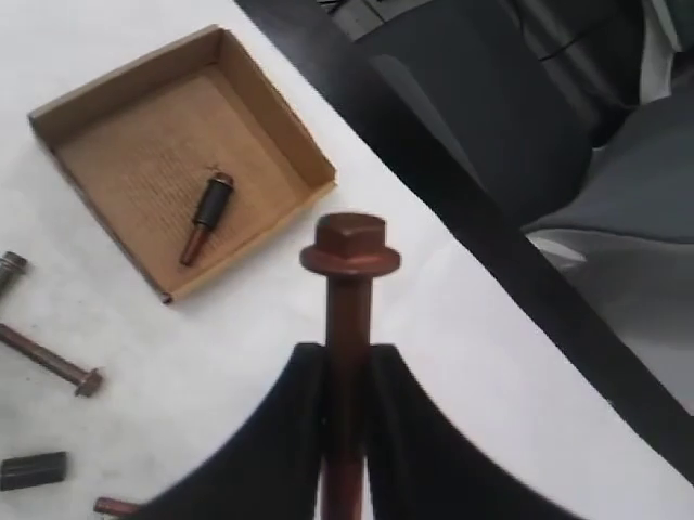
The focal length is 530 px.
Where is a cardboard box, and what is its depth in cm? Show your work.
Location: (131, 152)
Edge pixels: (124, 66), (253, 247)
Span in the image = sqrt((253 - 124)^2 + (247 - 66)^2) = 222 px
True span ≈ 15.2 cm
Depth = focal length * true span / span in the image = 530 * 15.2 / 222 = 36.3 cm
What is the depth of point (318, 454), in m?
0.102
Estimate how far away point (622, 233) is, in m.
0.611
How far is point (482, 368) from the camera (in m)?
0.467
